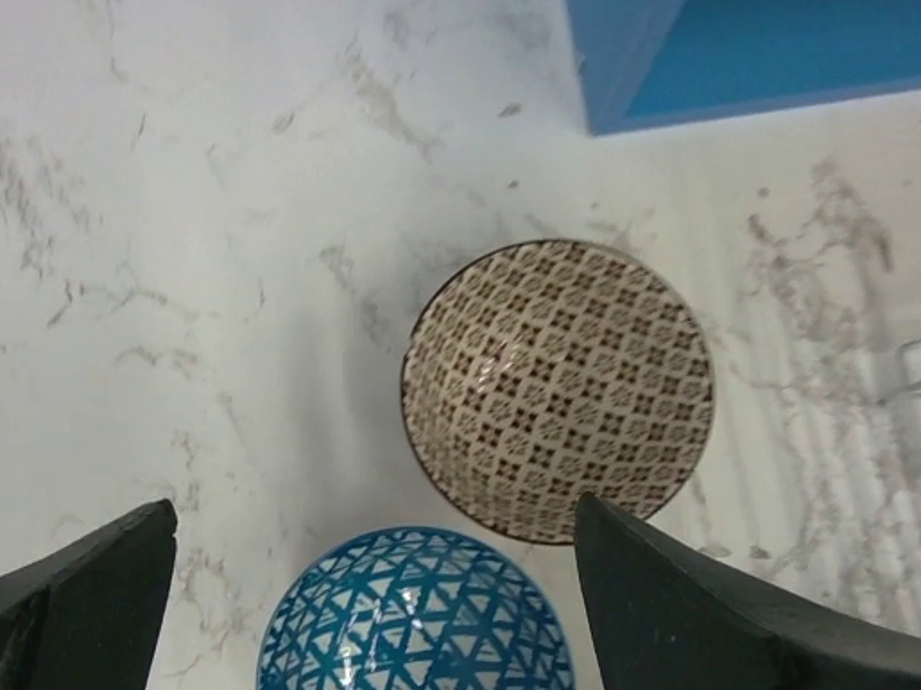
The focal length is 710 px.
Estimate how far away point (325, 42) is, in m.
0.348
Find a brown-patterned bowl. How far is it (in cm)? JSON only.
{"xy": [559, 375], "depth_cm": 31.3}
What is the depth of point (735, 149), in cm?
33.2
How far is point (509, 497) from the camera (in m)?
0.292
